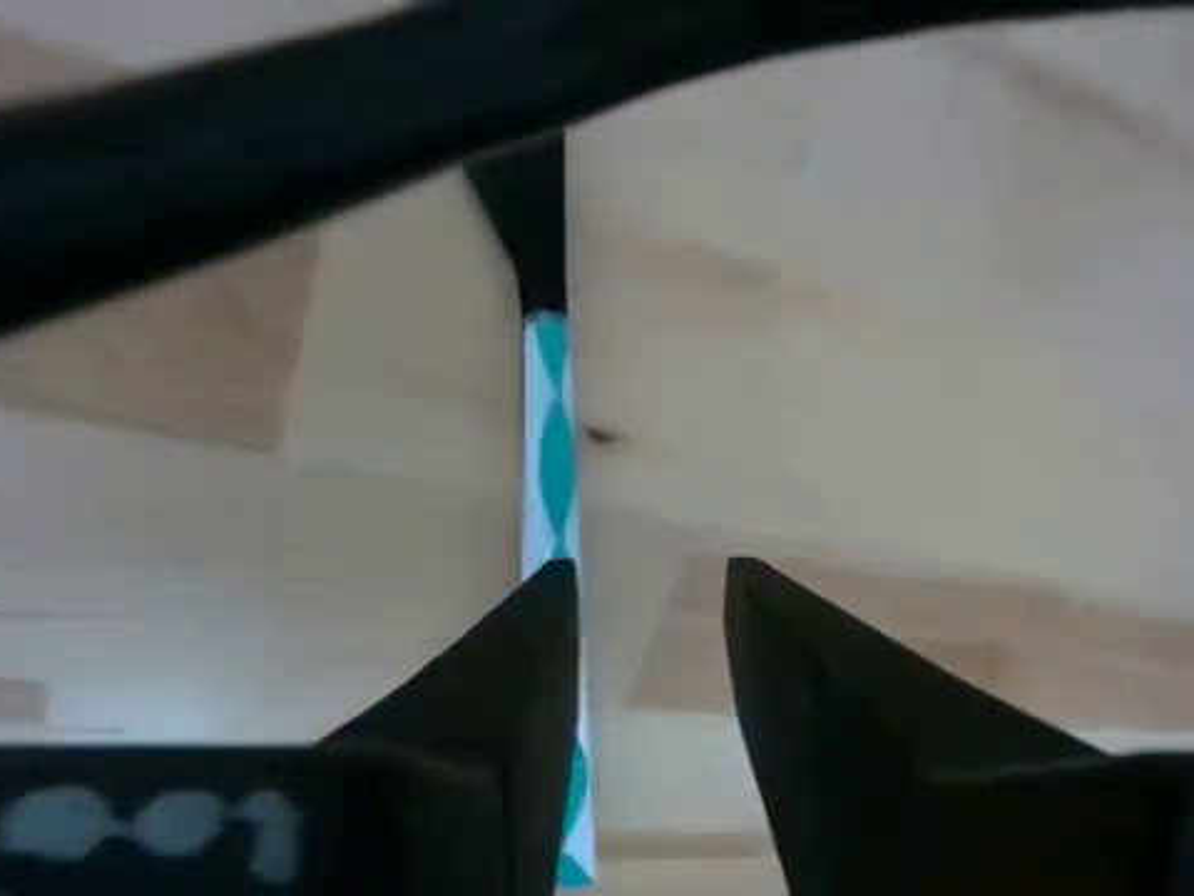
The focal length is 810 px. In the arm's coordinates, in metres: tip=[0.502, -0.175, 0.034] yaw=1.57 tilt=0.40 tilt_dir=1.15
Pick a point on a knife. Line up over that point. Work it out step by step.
Knife: at (543, 461)
Where the gripper would land: (588, 493)
Gap right in the image ≈ -0.007 m
Gap up in the image ≈ 0.008 m
Image right, in the arm's axes = (cos(yaw), sin(yaw)) = (cos(1.57), sin(1.57)) = (0.001, 1.000)
Image up, in the arm's axes = (-sin(yaw), cos(yaw)) = (-1.000, 0.001)
Move = gap right × image right + gap up × image up = -0.007 × (0.001, 1.000) + 0.008 × (-1.000, 0.001) = (-0.008, -0.007) m
Target = tip + move = (0.502, -0.175) + (-0.008, -0.007) = (0.494, -0.182) m
Distance to move = √((-0.008)² + (-0.007)²) = 0.011 m
Already lined up (within 0.02 m)? 0.011 < 0.02, so yes
